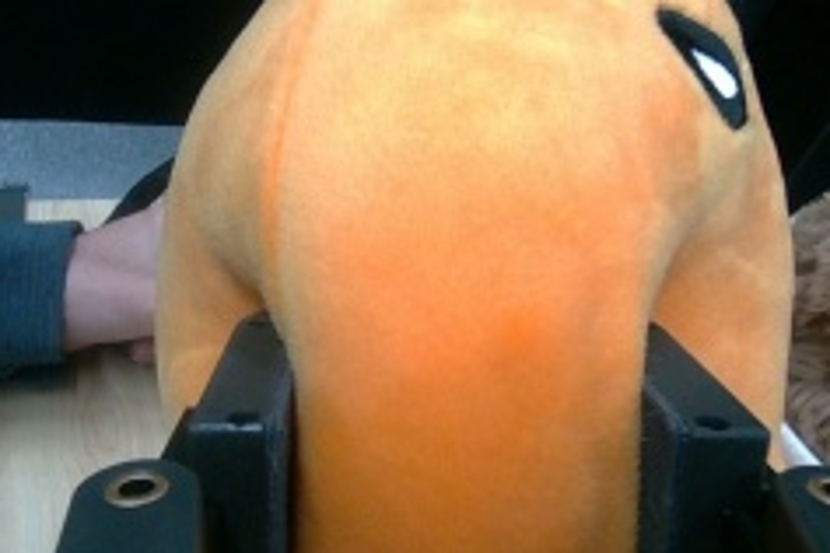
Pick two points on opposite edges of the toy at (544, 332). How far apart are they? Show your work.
Real size: about 9.4 cm
Edge pixels: (159, 332), (786, 332)
Apparent size = 786 - 159 = 627 px
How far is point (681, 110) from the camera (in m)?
0.088
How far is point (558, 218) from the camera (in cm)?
8.0
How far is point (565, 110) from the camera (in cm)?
8.1
